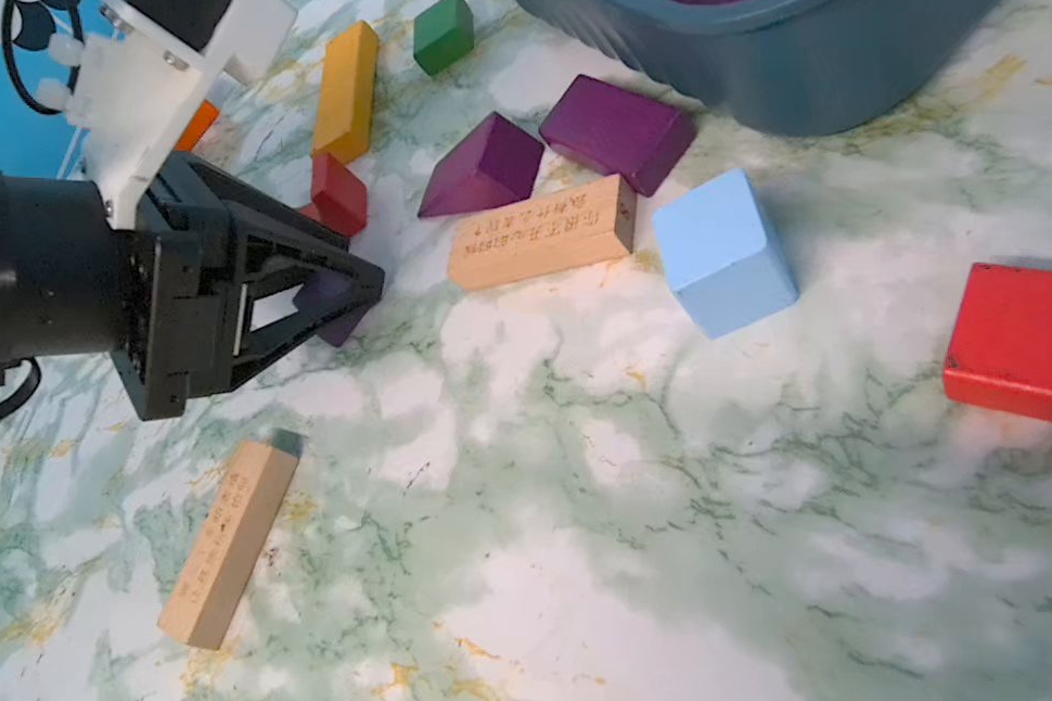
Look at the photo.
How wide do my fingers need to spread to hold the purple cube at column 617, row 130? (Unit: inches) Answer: About 1.2 inches, judging by the image.
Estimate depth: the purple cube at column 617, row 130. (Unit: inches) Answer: 10.4 inches or so.
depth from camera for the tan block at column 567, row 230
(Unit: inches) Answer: Estimated at 10.1 inches.
